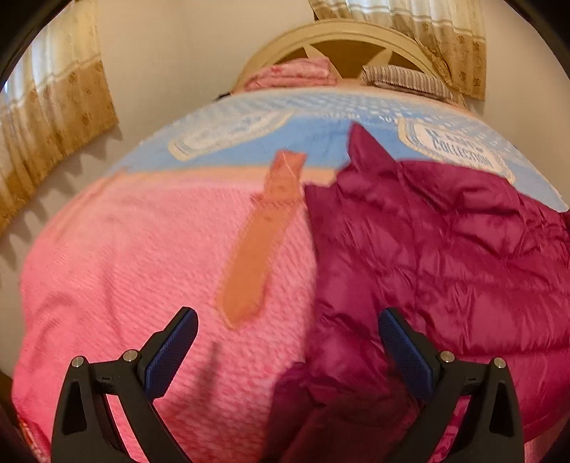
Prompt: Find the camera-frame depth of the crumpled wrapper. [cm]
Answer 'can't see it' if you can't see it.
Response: can't see it

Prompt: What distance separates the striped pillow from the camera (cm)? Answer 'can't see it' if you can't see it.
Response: roughly 92.5 cm

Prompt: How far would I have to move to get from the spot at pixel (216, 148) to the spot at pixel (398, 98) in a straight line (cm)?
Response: roughly 91.8 cm

